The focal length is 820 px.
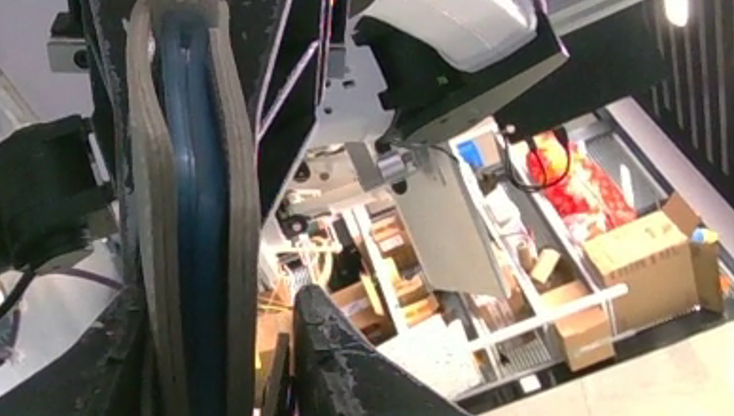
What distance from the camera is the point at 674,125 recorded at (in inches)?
189.41

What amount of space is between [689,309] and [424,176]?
364.9cm

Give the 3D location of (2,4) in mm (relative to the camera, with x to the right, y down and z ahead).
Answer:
(-350, -196, 736)

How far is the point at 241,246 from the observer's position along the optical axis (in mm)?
104

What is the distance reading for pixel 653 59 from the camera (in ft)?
3.374

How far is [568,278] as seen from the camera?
14.269 ft

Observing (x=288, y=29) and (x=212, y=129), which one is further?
(x=288, y=29)

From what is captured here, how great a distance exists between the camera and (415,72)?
0.546m

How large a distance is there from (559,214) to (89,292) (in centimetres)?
397.4

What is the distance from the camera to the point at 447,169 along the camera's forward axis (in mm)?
1128

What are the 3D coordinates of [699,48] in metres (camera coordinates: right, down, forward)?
(1.618, -0.797, 4.322)

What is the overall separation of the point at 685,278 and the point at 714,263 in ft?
0.485

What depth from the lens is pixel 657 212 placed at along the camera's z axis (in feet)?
14.319

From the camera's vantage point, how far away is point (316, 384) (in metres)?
0.100

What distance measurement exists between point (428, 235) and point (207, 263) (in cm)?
113.2

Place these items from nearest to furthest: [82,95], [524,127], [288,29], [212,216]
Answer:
[212,216] < [288,29] < [82,95] < [524,127]

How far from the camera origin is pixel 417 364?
13.381ft

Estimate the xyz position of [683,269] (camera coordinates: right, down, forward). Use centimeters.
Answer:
(151.4, 29.7, 425.2)

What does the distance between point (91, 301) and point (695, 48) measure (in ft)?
13.615

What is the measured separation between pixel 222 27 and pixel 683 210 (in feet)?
14.711

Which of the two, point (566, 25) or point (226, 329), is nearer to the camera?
point (226, 329)

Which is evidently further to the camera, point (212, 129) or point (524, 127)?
point (524, 127)

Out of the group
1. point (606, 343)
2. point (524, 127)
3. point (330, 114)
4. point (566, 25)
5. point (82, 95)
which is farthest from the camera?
point (606, 343)
